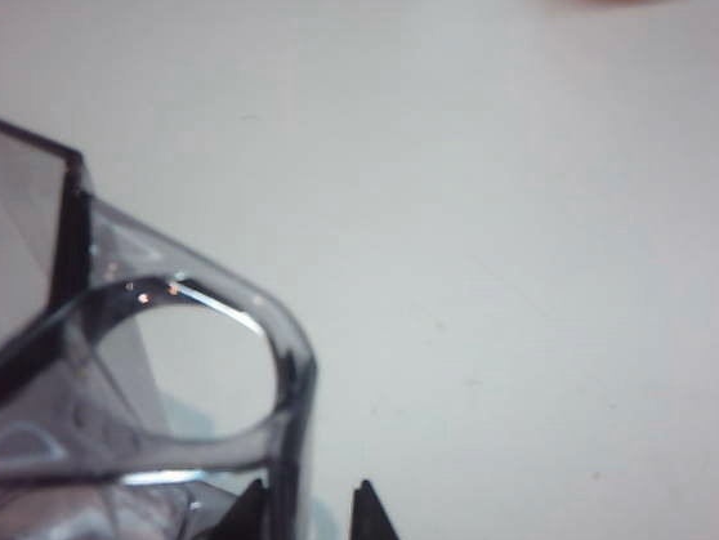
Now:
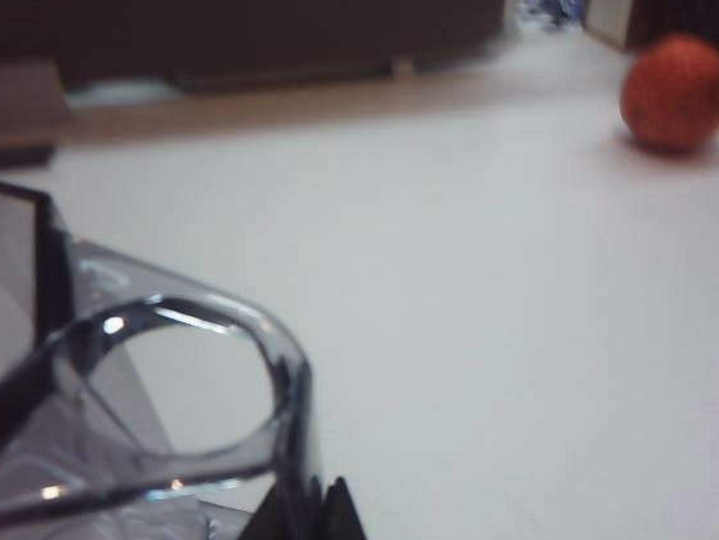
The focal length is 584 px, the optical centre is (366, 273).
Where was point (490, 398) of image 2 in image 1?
[410, 230]
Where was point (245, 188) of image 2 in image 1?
[137, 22]
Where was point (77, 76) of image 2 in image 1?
out of view
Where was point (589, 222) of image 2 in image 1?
[521, 56]
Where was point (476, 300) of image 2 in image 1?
[398, 135]
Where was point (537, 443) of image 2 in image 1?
[458, 271]
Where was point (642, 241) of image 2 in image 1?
[575, 75]
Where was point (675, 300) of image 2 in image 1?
[605, 132]
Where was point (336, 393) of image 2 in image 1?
[242, 230]
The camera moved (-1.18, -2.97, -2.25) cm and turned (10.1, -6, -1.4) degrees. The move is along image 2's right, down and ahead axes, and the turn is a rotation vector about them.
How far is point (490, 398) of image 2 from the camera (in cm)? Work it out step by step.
Same point in image 1: (410, 230)
Lens distortion: small
Corrected for the turn = (410, 230) rotated by (-10.1, 6, 1.4) degrees = (472, 335)
Parallax in y = 335 - 398 = -63 px
Pixels from centre = 335 - 273 = 62 px
Depth = (focal length × move down - pixels from centre × move ahead) / parallax = (584 × (-2.97) - 62 × (-2.25)) / (-63) = (-1734.48 - (-139.5)) / (-63) = -1594.98 / (-63) = 25.3 cm
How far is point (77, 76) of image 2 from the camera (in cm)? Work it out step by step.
Same point in image 1: out of view, so can't triangulate
Estimated depth ≈ 53.4 cm
